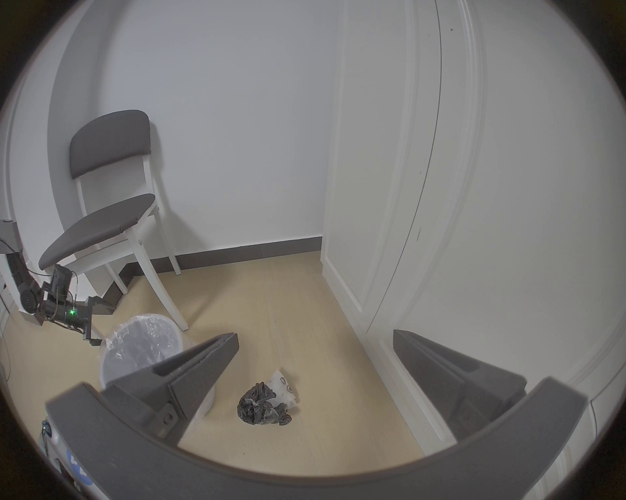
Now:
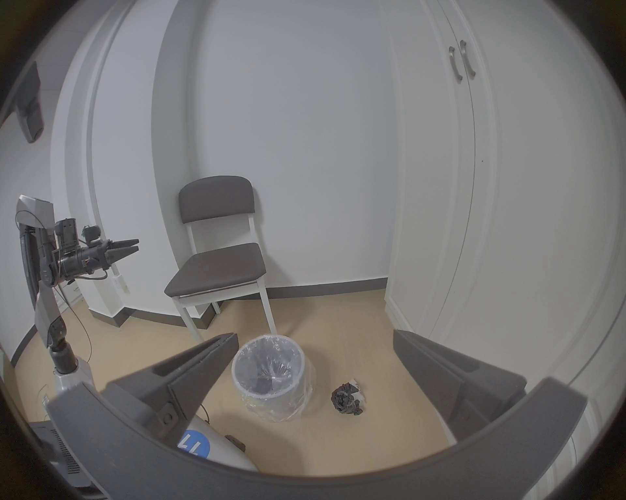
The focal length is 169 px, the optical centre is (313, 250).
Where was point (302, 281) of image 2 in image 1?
[218, 244]
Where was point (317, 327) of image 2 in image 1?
[235, 301]
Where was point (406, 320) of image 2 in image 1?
[346, 285]
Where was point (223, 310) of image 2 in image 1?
[131, 288]
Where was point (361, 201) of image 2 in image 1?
[289, 138]
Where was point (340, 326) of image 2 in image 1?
[264, 298]
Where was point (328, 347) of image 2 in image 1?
[247, 327]
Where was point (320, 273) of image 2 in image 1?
[239, 232]
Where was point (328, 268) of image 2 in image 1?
[250, 225]
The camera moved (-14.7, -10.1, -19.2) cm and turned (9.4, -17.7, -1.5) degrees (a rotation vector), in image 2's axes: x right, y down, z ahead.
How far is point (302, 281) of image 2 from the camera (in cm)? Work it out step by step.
Same point in image 1: (218, 244)
Lens distortion: too large to triangulate
Depth by eye ≈ 108.3 cm
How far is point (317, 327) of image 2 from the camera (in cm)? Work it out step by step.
Same point in image 1: (235, 301)
Lens distortion: too large to triangulate
Depth by eye ≈ 86.8 cm
